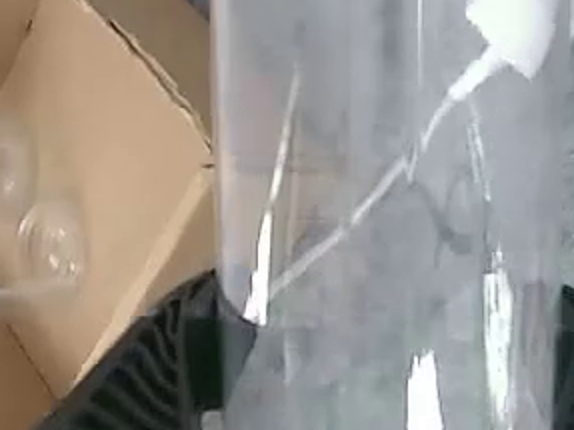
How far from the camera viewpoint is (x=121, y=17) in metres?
0.26

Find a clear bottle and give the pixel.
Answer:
[381,77]

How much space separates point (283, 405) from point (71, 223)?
9.48 inches

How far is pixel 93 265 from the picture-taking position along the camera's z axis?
1.127 ft

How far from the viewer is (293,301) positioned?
12.4 centimetres

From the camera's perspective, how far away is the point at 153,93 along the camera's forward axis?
1.041ft

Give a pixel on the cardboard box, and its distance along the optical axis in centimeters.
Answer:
(125, 105), 32.8 centimeters

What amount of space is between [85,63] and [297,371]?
0.799 feet

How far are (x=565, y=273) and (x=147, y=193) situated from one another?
0.512 ft

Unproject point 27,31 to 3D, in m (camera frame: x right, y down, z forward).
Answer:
(-0.094, -0.068, 0.346)

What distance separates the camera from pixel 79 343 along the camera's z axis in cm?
35.0

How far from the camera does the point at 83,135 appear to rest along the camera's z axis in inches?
13.59

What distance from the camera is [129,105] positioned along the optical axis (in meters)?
0.33

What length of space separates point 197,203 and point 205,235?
0.045ft

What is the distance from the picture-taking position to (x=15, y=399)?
1.115 feet

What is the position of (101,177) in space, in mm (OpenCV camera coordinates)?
(-66, -14, 339)
